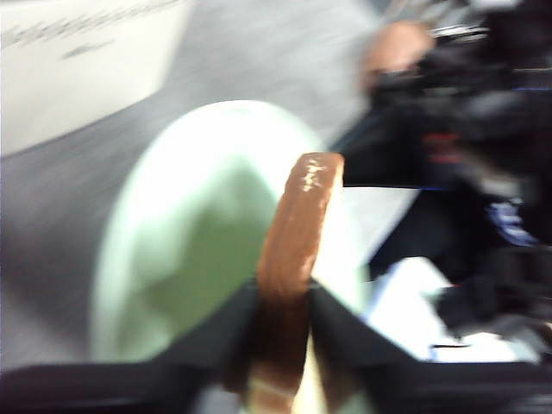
For the plate @ (191,224) and the point at (99,183), which is farther from the camera? the point at (99,183)
Which is farther away in this picture, the point at (376,394) or the point at (313,401)? the point at (313,401)
Camera-to-point at (342,44) range? No need to be exact. about 27in
What distance is the point at (73,17) from the camera at? No need to be exact. about 9in
What's the range from the camera to the point at (7,59)? No need to be exact. about 9in
